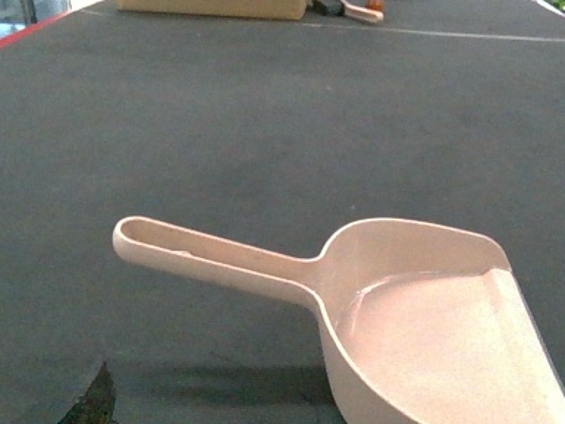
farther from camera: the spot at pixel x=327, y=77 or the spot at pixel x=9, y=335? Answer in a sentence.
The spot at pixel x=327, y=77 is deeper.
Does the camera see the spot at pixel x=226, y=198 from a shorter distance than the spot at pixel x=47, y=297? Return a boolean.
false
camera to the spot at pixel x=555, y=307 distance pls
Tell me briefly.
Approximately 0.441 m.
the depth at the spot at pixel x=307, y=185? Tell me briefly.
0.636 m.
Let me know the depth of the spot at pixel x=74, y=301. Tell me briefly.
Roughly 0.444 m from the viewpoint.
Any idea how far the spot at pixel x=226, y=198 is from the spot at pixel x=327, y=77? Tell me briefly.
roughly 0.482 m
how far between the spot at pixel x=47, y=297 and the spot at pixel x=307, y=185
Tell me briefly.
0.292 m
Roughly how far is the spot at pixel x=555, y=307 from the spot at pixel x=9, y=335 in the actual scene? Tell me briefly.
About 0.400 m.
